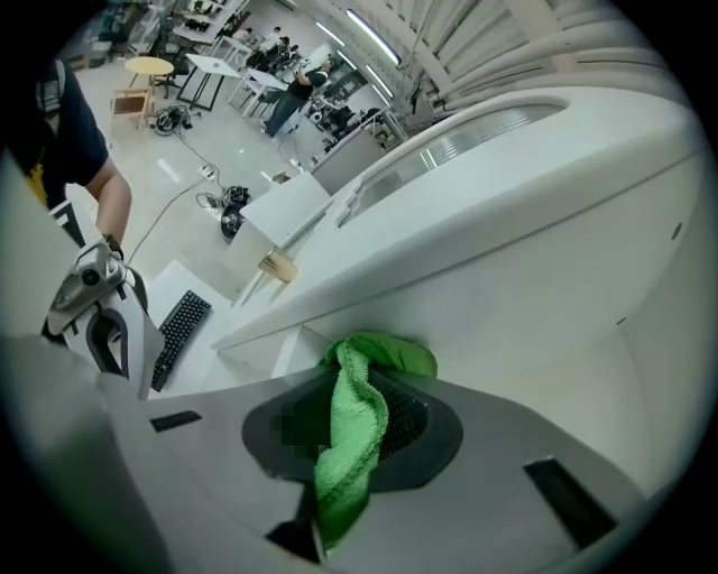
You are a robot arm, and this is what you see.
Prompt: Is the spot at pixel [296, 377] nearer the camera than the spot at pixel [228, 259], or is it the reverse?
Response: The spot at pixel [296, 377]

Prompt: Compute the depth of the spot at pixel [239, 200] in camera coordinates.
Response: 1.6 m

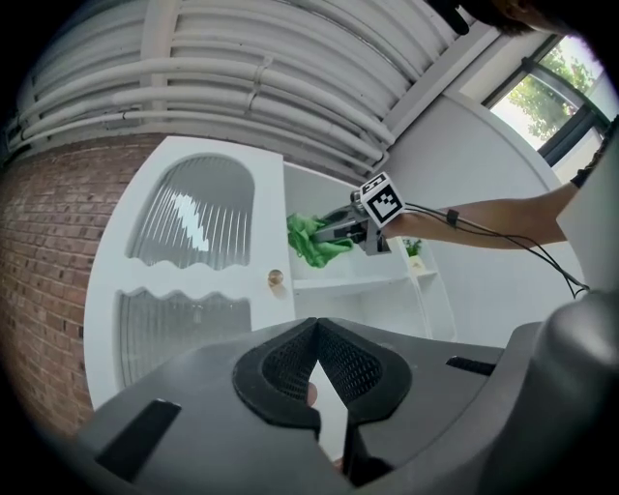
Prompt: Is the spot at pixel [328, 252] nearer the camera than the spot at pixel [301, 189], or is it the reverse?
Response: The spot at pixel [328, 252]

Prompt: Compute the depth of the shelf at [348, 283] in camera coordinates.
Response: 0.3 m

